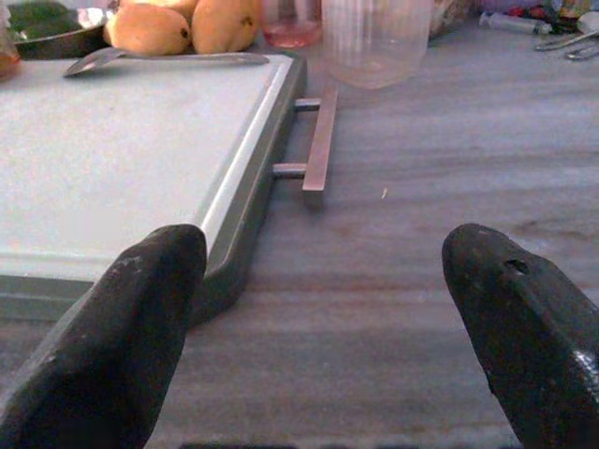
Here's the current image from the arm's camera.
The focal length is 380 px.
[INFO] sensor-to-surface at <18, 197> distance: 190 mm
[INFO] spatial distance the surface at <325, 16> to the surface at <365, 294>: 253 mm
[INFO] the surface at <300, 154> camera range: 232 mm
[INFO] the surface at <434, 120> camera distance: 258 mm
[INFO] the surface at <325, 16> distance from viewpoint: 310 mm
